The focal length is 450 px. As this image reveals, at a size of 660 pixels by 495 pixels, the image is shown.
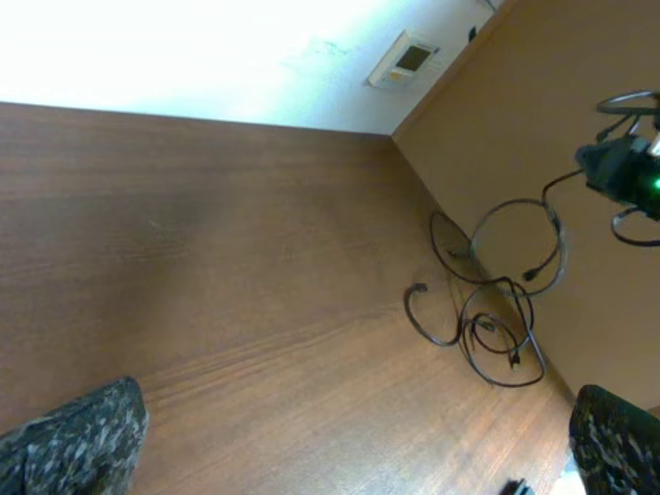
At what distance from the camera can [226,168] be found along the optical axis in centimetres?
72.2

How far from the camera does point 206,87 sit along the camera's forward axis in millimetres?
707

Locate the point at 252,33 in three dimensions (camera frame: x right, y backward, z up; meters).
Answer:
(-0.112, -0.660, 0.312)

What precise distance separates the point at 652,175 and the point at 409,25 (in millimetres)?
548

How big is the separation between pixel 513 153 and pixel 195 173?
0.669 metres

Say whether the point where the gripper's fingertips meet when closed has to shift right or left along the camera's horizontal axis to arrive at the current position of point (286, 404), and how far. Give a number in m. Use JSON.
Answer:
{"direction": "left", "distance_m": 0.057}

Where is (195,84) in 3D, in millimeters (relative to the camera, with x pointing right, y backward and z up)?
(-201, -691, 246)

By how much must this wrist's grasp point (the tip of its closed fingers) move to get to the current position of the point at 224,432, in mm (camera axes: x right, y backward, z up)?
(-116, -382, -160)

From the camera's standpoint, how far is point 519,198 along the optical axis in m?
0.959

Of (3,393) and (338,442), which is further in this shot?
(338,442)

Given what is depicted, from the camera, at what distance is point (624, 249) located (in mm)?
824

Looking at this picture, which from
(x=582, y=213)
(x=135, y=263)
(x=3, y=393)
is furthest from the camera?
(x=582, y=213)

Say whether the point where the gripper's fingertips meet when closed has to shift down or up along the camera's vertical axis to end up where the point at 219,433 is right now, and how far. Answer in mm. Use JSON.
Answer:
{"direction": "down", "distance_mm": 160}

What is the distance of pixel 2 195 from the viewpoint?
1.634 feet

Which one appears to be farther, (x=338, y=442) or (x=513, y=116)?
(x=513, y=116)

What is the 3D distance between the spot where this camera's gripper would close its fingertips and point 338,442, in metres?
0.492

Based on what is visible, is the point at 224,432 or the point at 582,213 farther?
the point at 582,213

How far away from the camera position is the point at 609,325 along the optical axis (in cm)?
86.2

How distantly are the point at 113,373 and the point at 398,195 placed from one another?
690 millimetres

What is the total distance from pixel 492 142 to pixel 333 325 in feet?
1.979

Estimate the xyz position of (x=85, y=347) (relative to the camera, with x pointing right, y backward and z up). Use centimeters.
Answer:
(-23.7, -45.4, -9.8)

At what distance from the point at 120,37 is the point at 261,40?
7.90 inches

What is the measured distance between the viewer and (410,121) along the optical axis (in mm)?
1124

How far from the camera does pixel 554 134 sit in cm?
88.8

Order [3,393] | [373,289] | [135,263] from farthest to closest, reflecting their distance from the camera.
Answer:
1. [373,289]
2. [135,263]
3. [3,393]

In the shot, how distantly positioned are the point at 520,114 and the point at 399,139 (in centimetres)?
31.9

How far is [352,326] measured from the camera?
0.672m
